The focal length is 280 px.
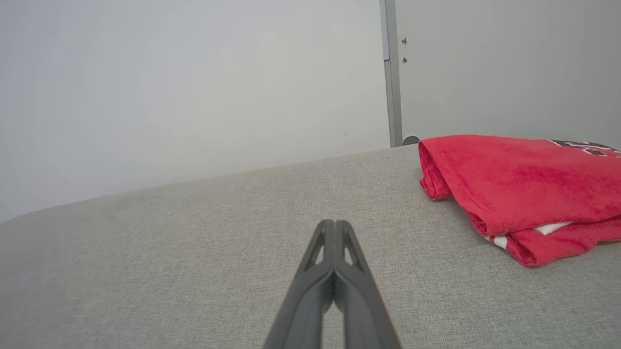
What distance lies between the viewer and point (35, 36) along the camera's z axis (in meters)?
0.54

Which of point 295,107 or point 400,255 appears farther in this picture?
point 295,107

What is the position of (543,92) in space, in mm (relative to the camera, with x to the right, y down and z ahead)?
(531, -188, 595)

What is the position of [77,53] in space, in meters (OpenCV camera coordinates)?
(-0.445, -0.231, 0.550)

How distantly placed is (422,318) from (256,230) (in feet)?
0.59

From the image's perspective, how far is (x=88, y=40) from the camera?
1.766 ft

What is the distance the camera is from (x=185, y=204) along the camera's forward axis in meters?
0.39

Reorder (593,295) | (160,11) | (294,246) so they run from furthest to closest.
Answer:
(160,11) > (294,246) > (593,295)

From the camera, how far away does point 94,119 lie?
0.62m

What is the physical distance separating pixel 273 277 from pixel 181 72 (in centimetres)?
48.9

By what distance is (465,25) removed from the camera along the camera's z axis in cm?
54.9

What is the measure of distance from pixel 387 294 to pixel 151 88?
59.4 centimetres

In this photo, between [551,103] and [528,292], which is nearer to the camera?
[528,292]

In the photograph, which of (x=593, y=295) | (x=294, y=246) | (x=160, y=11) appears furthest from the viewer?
(x=160, y=11)

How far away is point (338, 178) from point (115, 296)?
0.26 meters

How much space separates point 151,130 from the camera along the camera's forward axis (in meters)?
0.62

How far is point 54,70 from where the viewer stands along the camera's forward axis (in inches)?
22.38

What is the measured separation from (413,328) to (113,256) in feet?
1.05

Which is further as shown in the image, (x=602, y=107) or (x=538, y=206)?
(x=602, y=107)

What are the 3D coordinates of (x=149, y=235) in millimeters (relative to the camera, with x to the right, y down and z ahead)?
(-190, 73, 341)

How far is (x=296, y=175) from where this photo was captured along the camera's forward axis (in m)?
0.39

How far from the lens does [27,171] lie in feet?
2.23

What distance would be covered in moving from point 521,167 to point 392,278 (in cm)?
15.9
